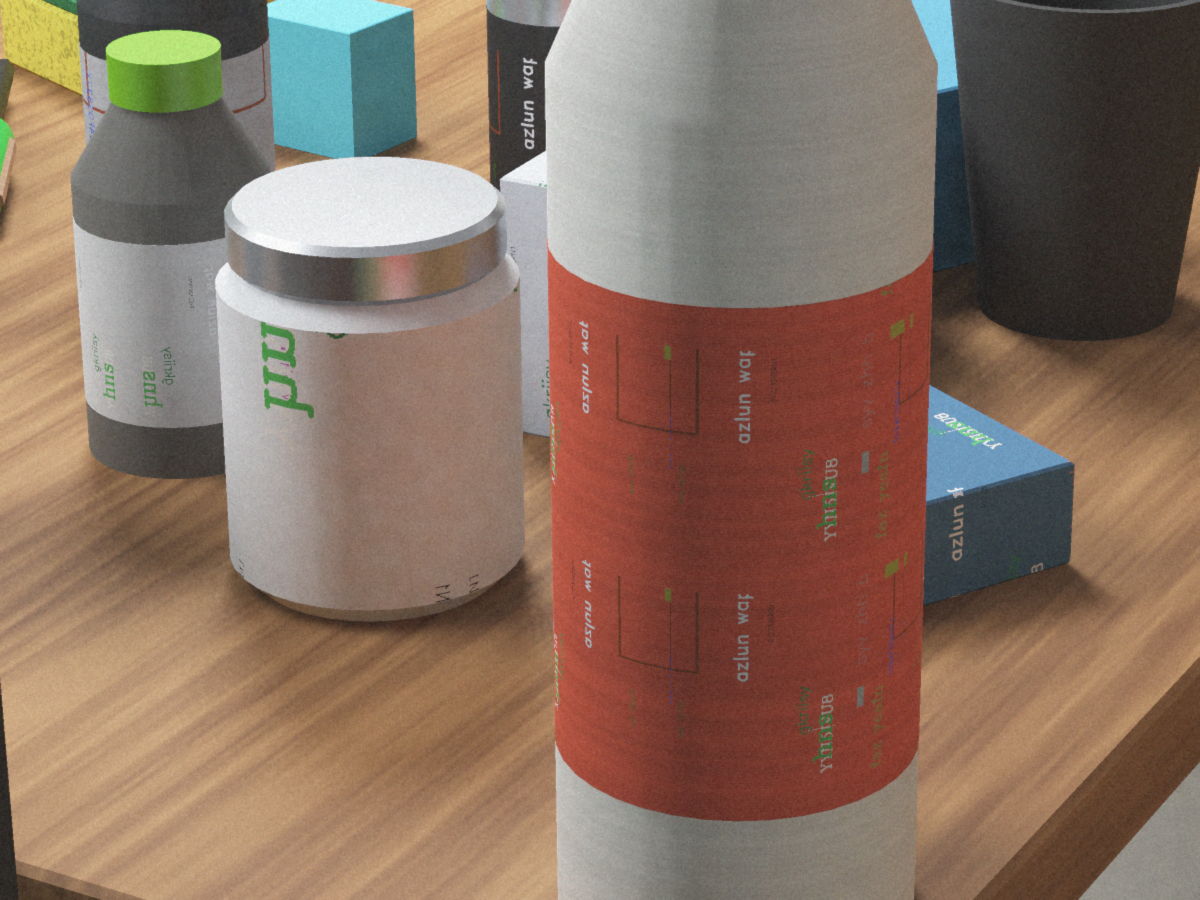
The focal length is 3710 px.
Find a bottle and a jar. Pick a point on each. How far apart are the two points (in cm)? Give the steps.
Bottle: at (157, 254), depth ~ 97.1 cm
Jar: at (371, 387), depth ~ 88.5 cm
Gap in the image plane ~ 7.1 cm
Depth gap = 97.1 - 88.5 = 8.6 cm
Total distance = sqrt(gap in the image plane**2 + depth gap**2) = sqrt(7.1**2 + 8.6**2) = 11.2 cm
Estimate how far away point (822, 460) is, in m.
0.713
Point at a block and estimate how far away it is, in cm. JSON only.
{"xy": [342, 76], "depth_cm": 122.1}
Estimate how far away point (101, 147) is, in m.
0.975
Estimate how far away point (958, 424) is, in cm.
95.4
